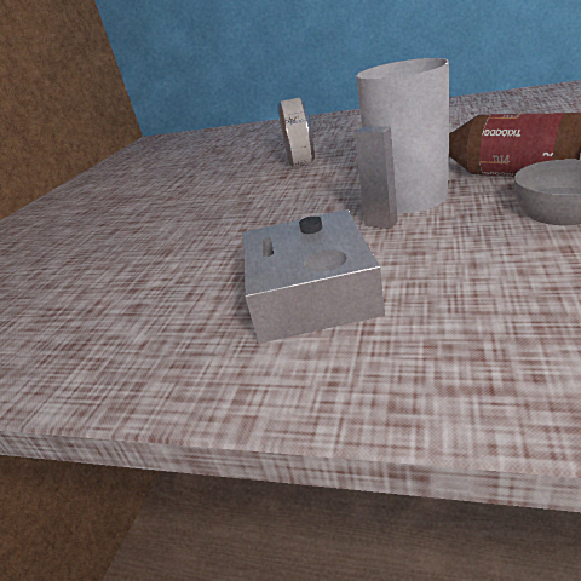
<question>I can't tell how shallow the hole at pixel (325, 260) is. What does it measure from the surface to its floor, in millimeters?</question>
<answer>13 millimetres</answer>
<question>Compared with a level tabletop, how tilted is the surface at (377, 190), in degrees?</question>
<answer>90 degrees</answer>
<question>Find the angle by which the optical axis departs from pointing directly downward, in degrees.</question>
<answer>58 degrees</answer>
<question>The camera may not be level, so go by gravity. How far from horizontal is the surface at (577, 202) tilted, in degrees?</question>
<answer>85 degrees</answer>
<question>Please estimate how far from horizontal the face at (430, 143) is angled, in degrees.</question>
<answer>89 degrees</answer>
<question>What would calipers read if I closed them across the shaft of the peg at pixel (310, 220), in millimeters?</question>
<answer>18 millimetres</answer>
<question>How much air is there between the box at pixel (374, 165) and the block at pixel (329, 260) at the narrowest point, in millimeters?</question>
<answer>46 millimetres</answer>
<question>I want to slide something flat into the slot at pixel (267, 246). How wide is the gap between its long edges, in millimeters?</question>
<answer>8 millimetres</answer>
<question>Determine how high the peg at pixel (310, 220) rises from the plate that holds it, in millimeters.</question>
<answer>7 millimetres</answer>
